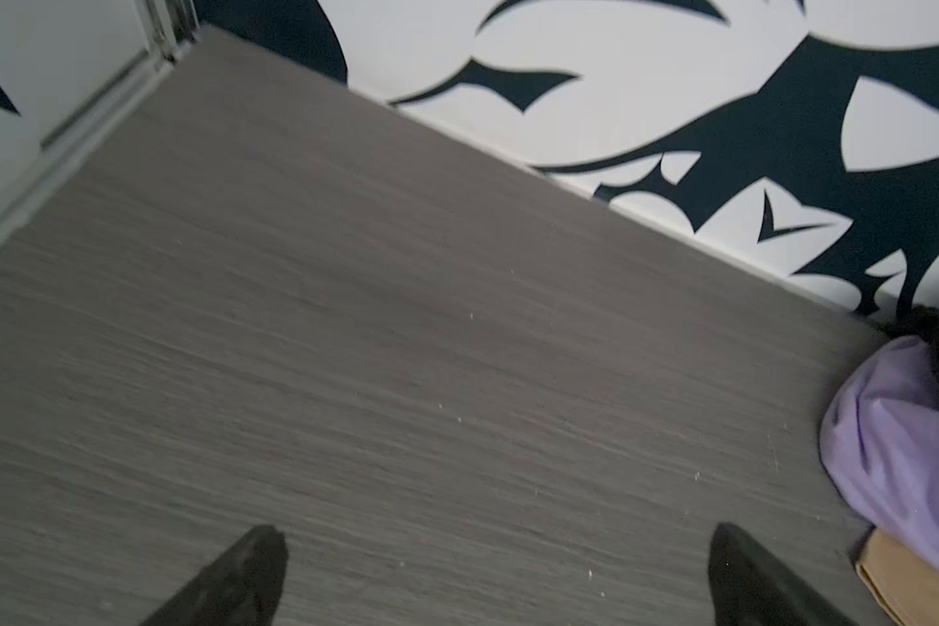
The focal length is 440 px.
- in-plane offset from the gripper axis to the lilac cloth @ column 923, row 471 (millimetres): 349 to the right, 181 down
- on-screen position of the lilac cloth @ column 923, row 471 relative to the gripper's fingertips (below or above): above
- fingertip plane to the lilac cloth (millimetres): 189
